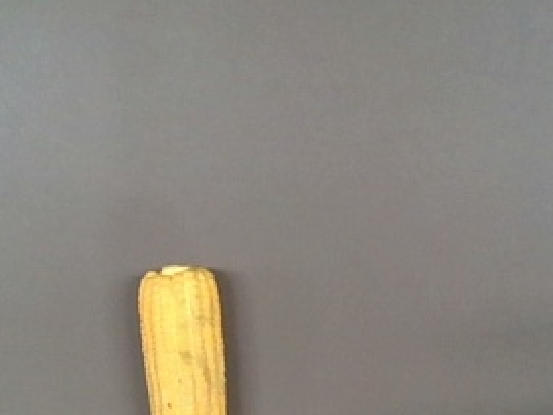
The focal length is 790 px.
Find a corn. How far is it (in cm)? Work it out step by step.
Pixel: (183, 343)
Opposite edges: (149, 388), (223, 382)
Size in the image = √((223 - 149)² + (388 - 382)²) = 74 px
Real size ≈ 4.7 cm
Depth = focal length · real size / size in the image = 790 · 4.7 / 74 = 50.2 cm
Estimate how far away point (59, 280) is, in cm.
52.4
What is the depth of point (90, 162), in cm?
51.3
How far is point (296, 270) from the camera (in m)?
0.52
